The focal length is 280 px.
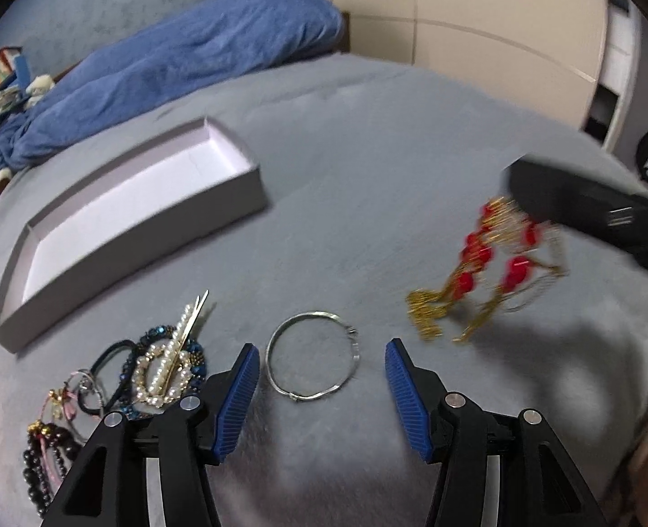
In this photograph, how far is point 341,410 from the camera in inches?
4.35

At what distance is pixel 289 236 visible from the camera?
185 mm

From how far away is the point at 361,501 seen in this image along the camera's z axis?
8.1 cm

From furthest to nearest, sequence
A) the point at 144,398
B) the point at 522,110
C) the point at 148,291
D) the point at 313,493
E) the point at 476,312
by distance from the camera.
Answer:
the point at 522,110 > the point at 148,291 > the point at 476,312 > the point at 144,398 > the point at 313,493

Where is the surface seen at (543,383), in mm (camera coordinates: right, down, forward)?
(119, 62, 104)

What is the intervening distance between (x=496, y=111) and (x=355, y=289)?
0.474 m

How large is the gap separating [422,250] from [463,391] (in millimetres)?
92

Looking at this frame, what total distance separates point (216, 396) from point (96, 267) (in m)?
0.147

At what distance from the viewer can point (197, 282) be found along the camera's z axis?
0.539ft

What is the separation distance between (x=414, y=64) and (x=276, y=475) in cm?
158.8

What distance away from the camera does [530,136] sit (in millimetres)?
317

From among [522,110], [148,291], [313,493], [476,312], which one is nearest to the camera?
[313,493]

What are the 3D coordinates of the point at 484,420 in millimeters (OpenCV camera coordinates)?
(46, 44, 60)

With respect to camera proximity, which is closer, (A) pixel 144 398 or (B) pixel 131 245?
(A) pixel 144 398

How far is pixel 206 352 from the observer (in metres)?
0.132

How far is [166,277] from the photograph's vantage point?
16.7cm

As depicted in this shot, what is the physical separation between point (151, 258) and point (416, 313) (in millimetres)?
179

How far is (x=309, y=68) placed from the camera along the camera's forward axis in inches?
24.88

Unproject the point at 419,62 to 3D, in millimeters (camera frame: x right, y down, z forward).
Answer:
(479, -1019, 1072)

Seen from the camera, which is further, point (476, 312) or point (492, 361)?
point (476, 312)

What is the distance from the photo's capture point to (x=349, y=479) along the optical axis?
88 millimetres

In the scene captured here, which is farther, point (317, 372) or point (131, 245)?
point (131, 245)

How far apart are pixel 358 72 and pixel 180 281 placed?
635mm
